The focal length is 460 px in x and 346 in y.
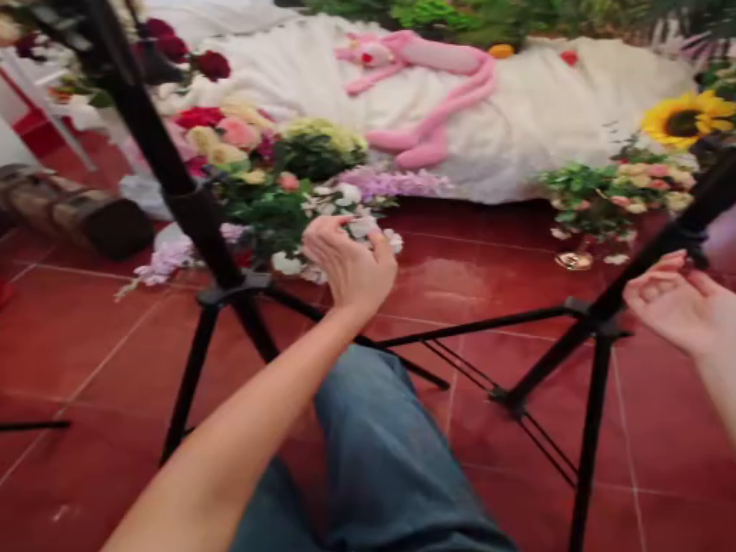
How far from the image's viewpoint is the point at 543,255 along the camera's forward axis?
168.4 cm

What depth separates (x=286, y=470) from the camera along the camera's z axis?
0.818 metres

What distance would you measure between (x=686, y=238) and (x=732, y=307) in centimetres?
11.5

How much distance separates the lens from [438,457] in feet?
1.806

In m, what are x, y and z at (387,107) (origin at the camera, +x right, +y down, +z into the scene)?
(0.069, -0.773, 1.496)

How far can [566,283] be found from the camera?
155.0 cm

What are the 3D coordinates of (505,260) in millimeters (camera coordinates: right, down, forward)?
(544, -82, 1736)

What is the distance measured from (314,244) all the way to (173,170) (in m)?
0.158

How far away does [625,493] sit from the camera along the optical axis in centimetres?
107.3

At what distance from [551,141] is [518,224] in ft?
1.842

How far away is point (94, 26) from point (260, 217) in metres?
0.959

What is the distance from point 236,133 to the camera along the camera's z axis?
1.308 metres

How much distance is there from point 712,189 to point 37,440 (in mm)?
1523

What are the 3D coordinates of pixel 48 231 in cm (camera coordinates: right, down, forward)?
(-102.3, -20.8, 164.7)

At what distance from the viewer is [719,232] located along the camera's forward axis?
2204 millimetres

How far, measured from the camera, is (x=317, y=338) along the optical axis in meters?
0.431

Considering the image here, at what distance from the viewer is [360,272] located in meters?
0.469
